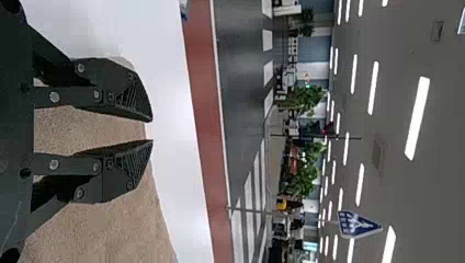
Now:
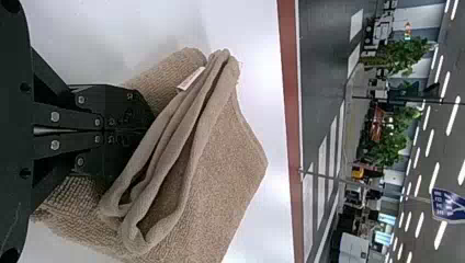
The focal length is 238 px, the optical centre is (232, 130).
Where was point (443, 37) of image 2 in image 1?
[332, 87]
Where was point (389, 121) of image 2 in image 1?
[303, 155]
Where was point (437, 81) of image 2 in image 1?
[332, 120]
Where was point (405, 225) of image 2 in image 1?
[324, 249]
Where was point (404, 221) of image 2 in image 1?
[323, 246]
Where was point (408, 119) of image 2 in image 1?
[316, 153]
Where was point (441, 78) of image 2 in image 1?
[334, 118]
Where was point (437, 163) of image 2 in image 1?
[340, 189]
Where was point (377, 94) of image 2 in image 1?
[291, 132]
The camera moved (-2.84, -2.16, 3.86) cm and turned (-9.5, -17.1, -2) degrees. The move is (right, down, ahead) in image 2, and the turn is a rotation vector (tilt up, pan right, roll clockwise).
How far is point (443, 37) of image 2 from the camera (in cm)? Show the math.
In image 1: (332, 87)
Lens distortion: small
With the camera's turn undone = (332, 87) rotated by (9.5, 17.1, 2) degrees = (442, 36)
Disparity in x = 442 - 443 = -1 px, too small to triangulate
Depth by eye ≈ 595.2 cm
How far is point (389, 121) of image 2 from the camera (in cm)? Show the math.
In image 1: (303, 155)
Lens distortion: small
With the camera's turn undone = (303, 155) rotated by (9.5, 17.1, 2) degrees = (390, 120)
Disparity in x = 390 - 389 = 1 px, too small to triangulate
Depth by eye ≈ 655.2 cm
